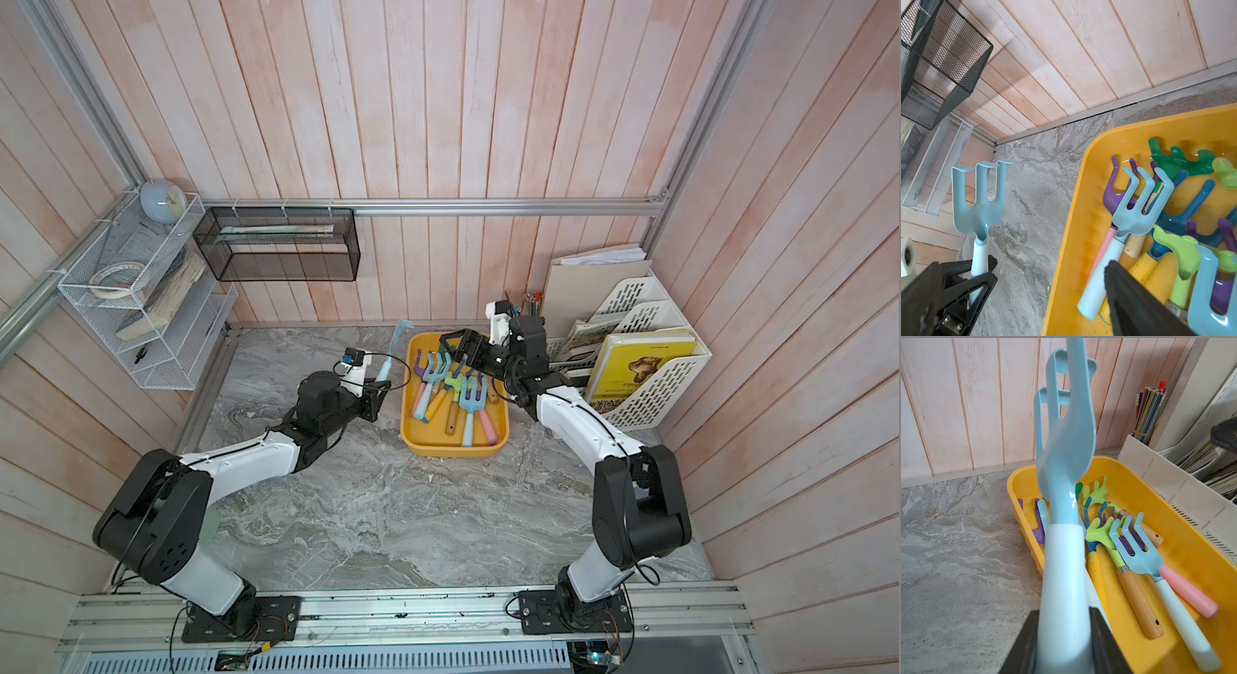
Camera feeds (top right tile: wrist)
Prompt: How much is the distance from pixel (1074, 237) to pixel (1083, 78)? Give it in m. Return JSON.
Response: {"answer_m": 0.321}

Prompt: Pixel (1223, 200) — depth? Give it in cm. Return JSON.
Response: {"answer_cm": 26.6}

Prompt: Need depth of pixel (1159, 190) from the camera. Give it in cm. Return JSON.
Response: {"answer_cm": 28.3}

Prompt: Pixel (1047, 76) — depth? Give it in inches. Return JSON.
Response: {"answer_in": 17.3}

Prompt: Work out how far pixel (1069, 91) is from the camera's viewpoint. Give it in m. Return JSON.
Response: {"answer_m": 0.474}

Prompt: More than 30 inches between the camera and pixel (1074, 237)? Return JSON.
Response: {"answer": false}

